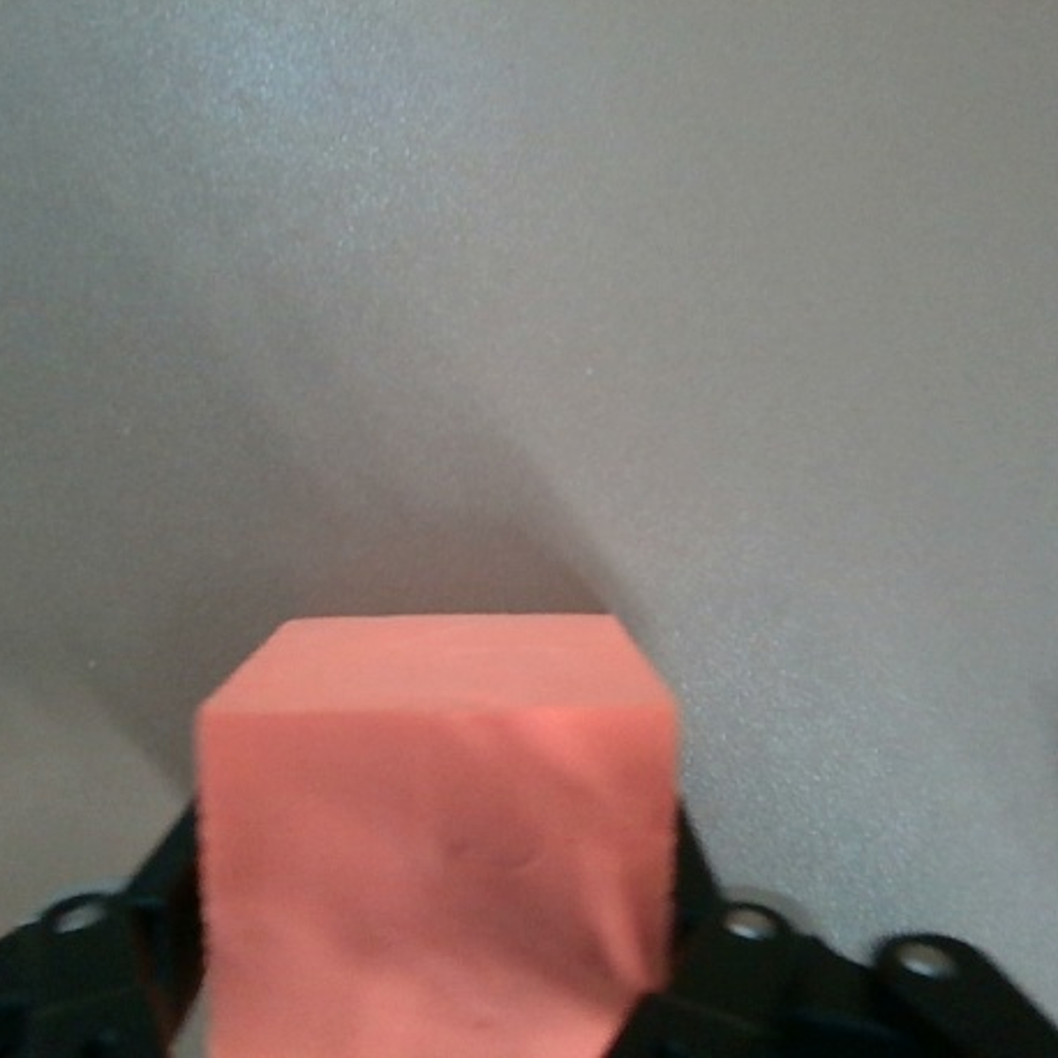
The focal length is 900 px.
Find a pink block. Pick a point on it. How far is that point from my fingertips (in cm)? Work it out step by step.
Where the fingertips would meet: at (440, 852), depth ≈ 16.4 cm
Pink block: at (435, 798), depth ≈ 11.5 cm
Ahead = object depth − fingertip depth = 11.5 − 16.4 = -4.9 cm
Right of the fingertips ≈ 0.2 cm
Down from the fingertips ≈ -2.6 cm
Distance = √(ahead² + right² + down²) = √((-4.9)² + 0.2² + (-2.6)²) = 5.6 cm
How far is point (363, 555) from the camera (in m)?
0.171
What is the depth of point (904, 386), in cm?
17.1
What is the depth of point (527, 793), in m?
0.115
